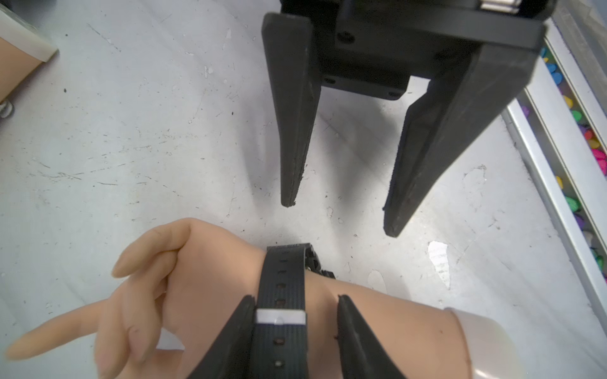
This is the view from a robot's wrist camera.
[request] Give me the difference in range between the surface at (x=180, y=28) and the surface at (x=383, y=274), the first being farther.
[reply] About 51 millimetres
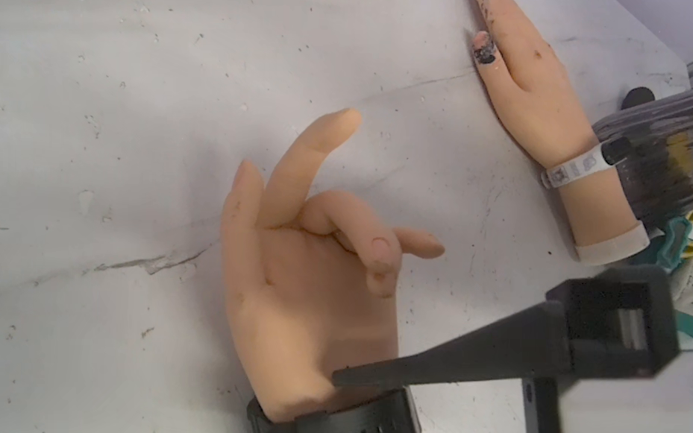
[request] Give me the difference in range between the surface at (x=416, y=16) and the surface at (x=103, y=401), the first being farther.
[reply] About 239 millimetres
